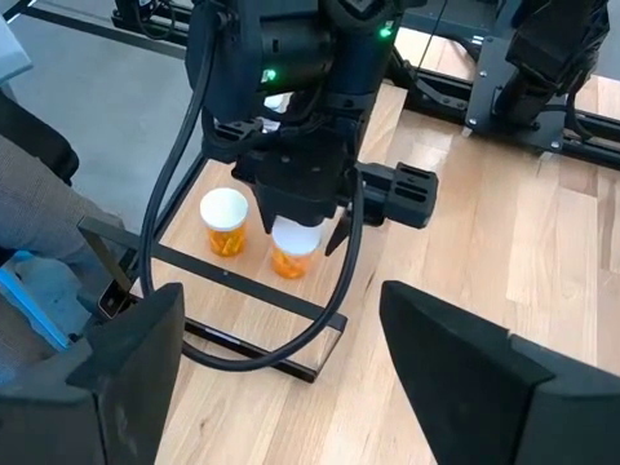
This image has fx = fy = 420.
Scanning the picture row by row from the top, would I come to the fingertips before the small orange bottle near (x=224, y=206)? Nope.
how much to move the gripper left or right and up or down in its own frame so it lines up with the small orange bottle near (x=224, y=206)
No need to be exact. Left: 4 centimeters, down: 6 centimeters.
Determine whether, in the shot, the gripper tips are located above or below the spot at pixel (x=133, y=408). Above.
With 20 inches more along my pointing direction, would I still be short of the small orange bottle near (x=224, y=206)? Nope.
